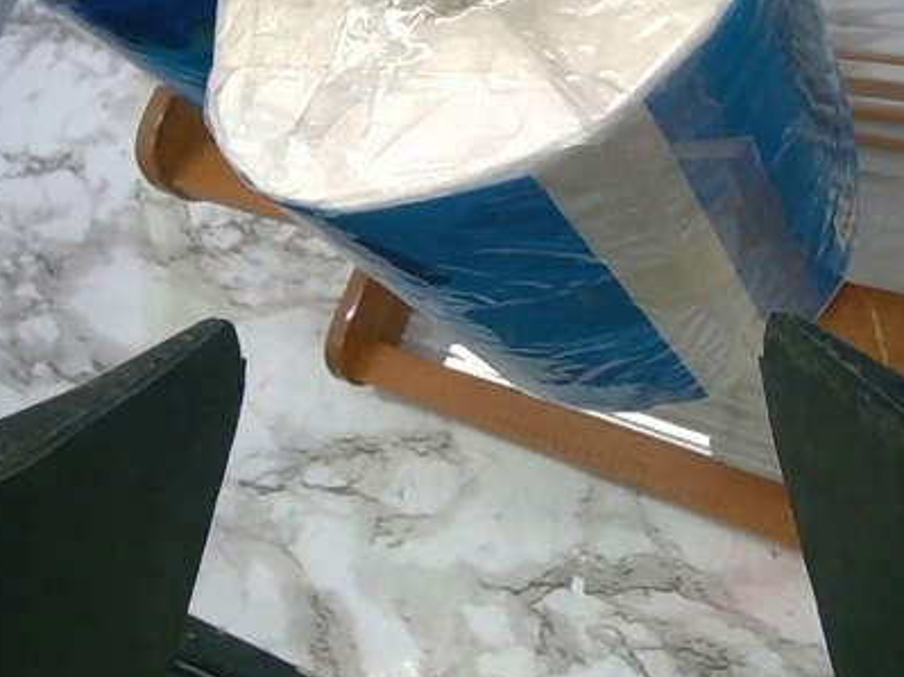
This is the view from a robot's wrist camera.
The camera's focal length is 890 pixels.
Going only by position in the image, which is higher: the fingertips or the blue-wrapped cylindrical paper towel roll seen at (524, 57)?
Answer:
The blue-wrapped cylindrical paper towel roll seen at (524, 57) is higher in the image.
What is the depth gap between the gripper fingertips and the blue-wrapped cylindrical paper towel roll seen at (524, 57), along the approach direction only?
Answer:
Measured along the approach axis, the fingertips are short of the blue-wrapped cylindrical paper towel roll seen at (524, 57) by 21 mm.
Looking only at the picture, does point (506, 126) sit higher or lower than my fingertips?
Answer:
Point (506, 126) is higher in the picture.
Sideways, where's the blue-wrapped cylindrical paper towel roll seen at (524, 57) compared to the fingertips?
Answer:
The lateral offset of the blue-wrapped cylindrical paper towel roll seen at (524, 57) from the gripper fingertips is 5 mm right.
